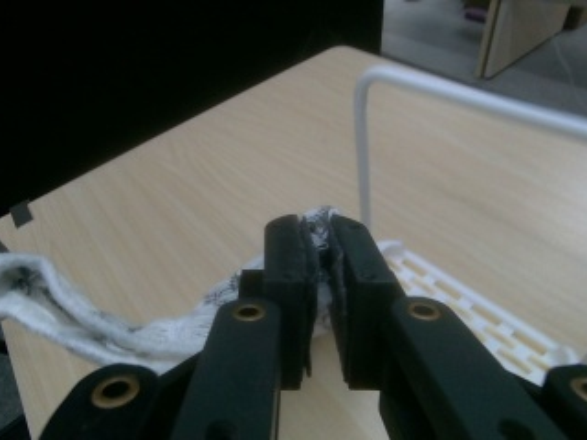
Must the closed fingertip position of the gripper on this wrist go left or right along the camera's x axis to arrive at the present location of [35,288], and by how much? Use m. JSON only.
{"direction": "left", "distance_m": 0.087}

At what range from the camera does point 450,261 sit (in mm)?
347

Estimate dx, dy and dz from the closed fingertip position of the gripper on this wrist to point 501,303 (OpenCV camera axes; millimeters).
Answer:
(157, 58, 201)

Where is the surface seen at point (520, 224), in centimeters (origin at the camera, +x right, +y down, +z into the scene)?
(20.3, 0.4, 36.5)

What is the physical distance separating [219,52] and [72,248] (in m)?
1.023

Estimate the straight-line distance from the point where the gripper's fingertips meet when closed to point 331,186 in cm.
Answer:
32.4

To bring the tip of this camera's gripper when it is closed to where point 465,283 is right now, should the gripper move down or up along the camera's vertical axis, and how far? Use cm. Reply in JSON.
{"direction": "down", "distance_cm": 4.5}

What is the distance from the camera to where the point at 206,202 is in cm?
43.6

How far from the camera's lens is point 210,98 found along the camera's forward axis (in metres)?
1.328

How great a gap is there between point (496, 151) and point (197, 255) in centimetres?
33.5

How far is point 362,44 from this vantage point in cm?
155.6

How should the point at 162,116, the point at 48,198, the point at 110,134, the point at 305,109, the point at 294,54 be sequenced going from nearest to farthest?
the point at 48,198 < the point at 305,109 < the point at 110,134 < the point at 162,116 < the point at 294,54

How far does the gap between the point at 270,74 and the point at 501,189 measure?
1219 mm

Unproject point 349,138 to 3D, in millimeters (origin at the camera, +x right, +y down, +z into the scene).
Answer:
(67, -99, 487)

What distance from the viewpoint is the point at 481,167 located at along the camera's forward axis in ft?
1.388

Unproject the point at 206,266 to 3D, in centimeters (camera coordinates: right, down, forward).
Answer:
(-8.2, 4.4, 37.3)

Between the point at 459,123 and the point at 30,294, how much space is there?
475mm

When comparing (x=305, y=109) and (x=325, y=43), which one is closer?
(x=305, y=109)

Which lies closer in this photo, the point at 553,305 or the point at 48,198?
the point at 553,305

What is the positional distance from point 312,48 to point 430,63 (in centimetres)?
60.0

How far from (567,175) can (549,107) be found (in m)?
1.319

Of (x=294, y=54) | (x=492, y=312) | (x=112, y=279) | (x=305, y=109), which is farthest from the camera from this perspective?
(x=294, y=54)

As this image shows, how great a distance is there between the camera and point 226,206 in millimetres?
428

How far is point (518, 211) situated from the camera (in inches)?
14.79

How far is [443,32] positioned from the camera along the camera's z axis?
2014mm

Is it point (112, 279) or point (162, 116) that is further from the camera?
point (162, 116)

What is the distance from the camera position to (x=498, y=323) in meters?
0.291
